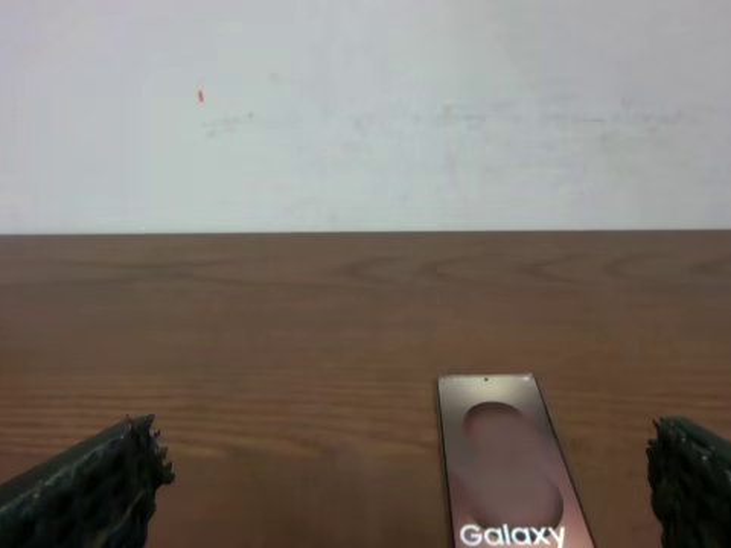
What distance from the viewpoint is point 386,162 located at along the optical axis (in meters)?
0.592

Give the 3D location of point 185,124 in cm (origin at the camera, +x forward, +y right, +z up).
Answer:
(58.3, -20.8, 17.4)

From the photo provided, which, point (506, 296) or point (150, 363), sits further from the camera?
point (506, 296)

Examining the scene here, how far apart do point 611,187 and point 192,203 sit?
1.700 feet

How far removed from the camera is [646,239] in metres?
0.592

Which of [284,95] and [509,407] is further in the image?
[284,95]

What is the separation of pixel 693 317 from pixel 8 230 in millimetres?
799

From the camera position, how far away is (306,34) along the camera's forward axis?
0.535 metres

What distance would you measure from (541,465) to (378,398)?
0.410ft

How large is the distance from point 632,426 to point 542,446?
0.252 ft

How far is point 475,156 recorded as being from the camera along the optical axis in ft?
1.914

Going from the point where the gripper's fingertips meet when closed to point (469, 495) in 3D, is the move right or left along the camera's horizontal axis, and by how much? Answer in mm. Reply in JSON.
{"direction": "right", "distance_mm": 57}

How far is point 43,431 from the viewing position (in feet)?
1.169

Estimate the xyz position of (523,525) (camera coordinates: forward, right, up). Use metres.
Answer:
(0.267, 0.087, -0.140)

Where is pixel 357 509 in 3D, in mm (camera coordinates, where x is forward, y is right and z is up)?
(292, -5, -139)

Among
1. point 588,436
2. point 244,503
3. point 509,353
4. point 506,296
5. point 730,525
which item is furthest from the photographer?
point 506,296

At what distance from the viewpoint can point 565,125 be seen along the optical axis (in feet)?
1.848

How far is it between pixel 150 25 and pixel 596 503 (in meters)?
0.602

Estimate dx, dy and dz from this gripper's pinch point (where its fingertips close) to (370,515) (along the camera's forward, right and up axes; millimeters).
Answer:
(193, -1, -108)

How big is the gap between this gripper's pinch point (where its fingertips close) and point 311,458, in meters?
0.250

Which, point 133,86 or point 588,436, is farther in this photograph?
point 133,86

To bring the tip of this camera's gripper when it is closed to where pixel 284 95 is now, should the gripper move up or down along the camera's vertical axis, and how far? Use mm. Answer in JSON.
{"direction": "up", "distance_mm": 236}

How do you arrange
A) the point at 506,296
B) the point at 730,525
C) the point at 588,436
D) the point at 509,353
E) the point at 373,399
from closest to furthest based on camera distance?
the point at 730,525
the point at 588,436
the point at 373,399
the point at 509,353
the point at 506,296

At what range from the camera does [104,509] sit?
0.072m

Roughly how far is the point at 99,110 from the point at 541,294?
0.533 m

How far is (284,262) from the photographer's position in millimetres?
566

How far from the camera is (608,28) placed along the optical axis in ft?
1.694
